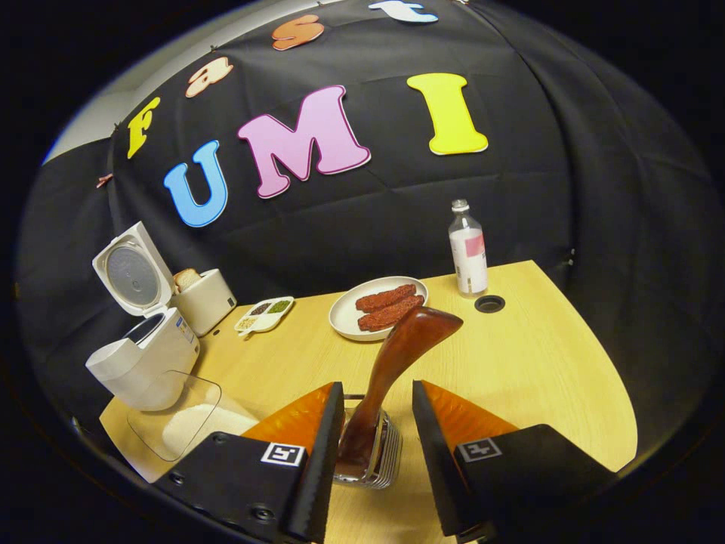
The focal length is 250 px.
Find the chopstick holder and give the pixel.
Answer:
(372, 457)

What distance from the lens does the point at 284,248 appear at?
0.73 m

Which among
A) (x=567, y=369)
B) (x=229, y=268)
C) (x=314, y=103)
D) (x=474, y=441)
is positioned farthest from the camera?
(x=229, y=268)

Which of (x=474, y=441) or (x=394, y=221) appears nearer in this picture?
(x=474, y=441)

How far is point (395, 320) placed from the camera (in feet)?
1.34

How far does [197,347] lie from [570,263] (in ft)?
3.60

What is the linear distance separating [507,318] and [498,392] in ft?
0.50

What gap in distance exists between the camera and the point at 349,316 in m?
0.49

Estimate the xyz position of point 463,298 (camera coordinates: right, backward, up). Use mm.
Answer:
(189, -424, -57)

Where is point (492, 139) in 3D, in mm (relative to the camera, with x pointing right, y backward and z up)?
(318, -453, 377)

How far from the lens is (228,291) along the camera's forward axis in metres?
0.76

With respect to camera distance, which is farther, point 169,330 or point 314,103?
point 314,103

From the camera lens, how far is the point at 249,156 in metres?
0.60

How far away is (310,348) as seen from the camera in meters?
0.44

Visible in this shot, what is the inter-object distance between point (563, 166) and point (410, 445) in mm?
778

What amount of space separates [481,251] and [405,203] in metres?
0.28

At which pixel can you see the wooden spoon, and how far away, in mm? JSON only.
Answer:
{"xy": [404, 343], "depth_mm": 127}

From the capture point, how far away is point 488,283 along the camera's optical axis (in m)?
0.43

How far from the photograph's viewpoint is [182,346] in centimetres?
41.9
